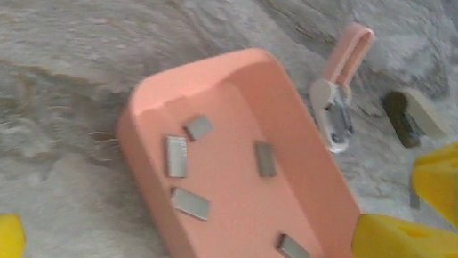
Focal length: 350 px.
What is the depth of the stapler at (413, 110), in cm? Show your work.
Physical span ≈ 5.3 cm
Edges: (403, 89), (425, 135)
Span in the image = √((425 - 403)² + (135 - 89)²) = 51 px
Distance = focal length · physical span / span in the image = 350 · 5.3 / 51 = 36.4 cm
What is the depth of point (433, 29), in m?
0.559
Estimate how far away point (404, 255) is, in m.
0.072
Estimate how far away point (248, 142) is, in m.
0.268
